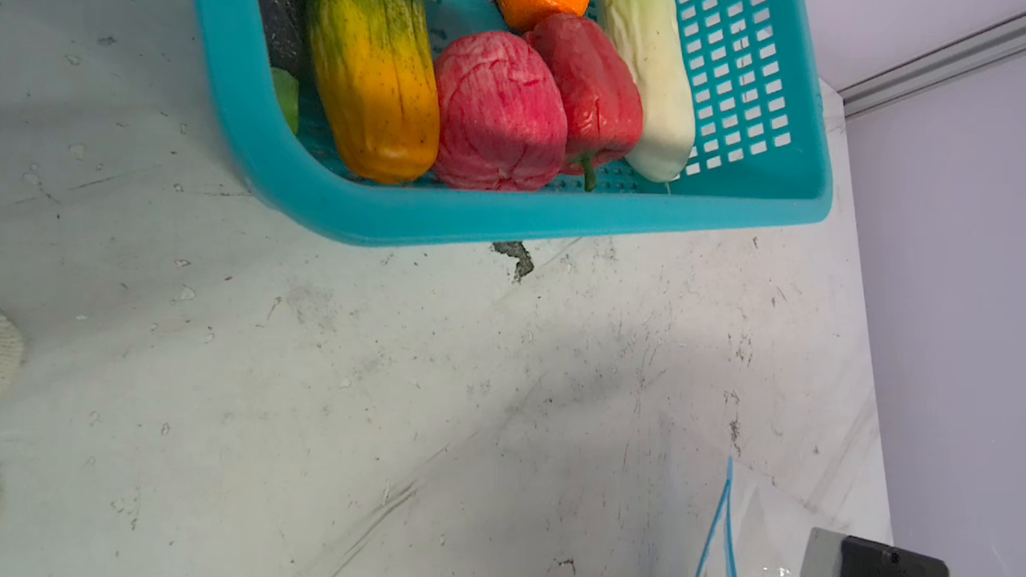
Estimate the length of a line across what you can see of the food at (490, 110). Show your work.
Real span ≈ 5.3 cm
Opposite edges: (441, 110), (564, 112)
Span in pixels = √((564 - 441)² + (112 - 110)²) = 123 px
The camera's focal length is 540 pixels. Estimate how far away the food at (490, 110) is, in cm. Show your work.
Depth = focal length × real span / span in pixels = 540 × 5.3 / 123 = 23.3 cm
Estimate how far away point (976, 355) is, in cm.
62.4
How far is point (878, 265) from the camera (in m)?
0.698
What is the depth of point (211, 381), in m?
0.200
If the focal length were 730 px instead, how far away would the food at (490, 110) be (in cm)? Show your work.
Depth = focal length × real span / span in pixels = 730 × 5.3 / 123 = 31.5 cm
